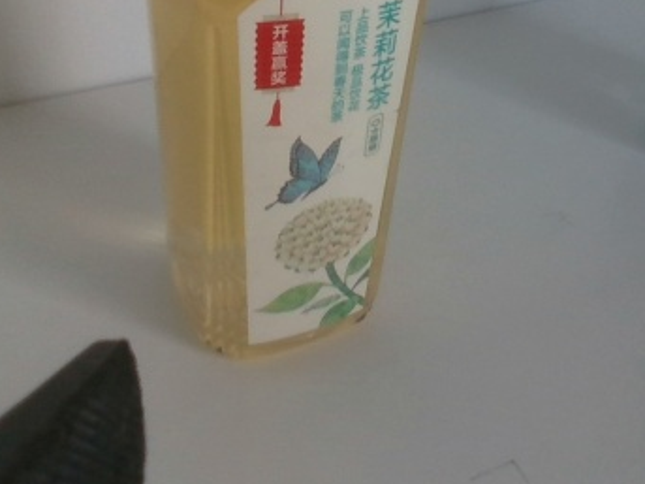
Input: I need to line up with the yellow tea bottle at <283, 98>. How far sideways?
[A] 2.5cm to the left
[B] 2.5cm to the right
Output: A
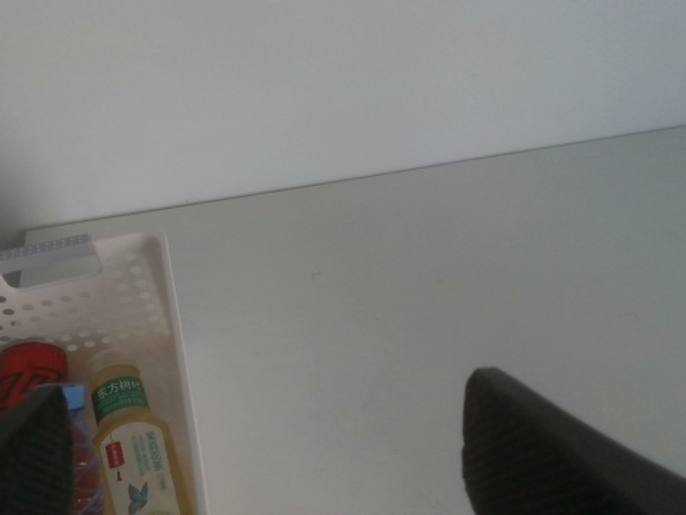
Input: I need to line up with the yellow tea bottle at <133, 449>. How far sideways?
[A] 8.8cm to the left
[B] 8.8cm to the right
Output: A
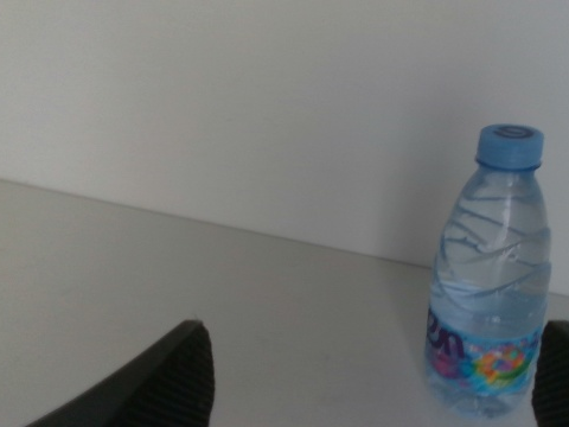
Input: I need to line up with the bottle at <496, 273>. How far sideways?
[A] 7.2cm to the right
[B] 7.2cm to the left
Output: A
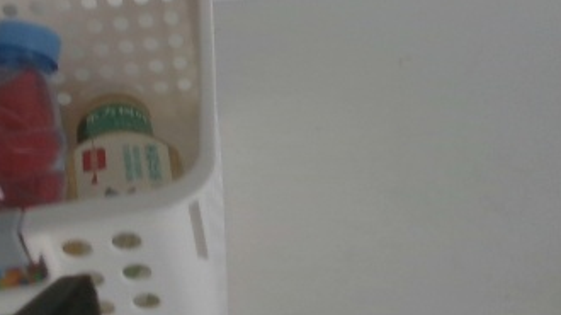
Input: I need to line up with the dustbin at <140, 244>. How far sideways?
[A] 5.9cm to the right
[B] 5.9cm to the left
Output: B
